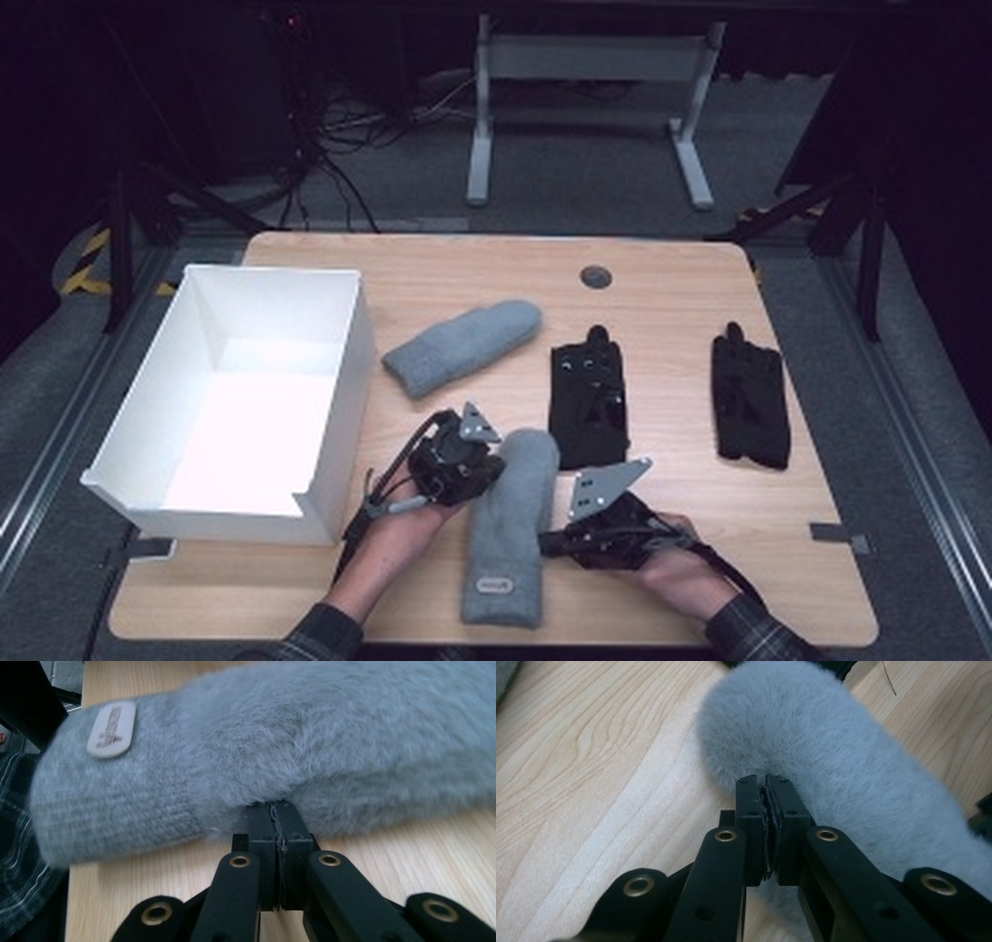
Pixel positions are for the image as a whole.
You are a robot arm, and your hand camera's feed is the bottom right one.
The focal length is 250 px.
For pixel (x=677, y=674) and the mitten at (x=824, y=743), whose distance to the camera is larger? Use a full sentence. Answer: Of pixel (x=677, y=674) and the mitten at (x=824, y=743), the one with the larger depth is pixel (x=677, y=674).
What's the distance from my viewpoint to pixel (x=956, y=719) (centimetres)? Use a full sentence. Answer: The range from the camera to pixel (x=956, y=719) is 15.4 centimetres.
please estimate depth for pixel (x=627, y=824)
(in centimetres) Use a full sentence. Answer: The camera is separated from pixel (x=627, y=824) by 12.2 centimetres.
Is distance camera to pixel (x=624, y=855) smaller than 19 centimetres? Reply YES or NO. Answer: YES
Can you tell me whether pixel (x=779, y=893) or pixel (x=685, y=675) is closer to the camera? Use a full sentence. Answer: Looking at pixel (x=779, y=893) and pixel (x=685, y=675), the camera sits closer to pixel (x=779, y=893).
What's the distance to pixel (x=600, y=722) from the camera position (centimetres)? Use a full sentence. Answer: Relative to the camera, pixel (x=600, y=722) sits at a depth of 14.0 centimetres.
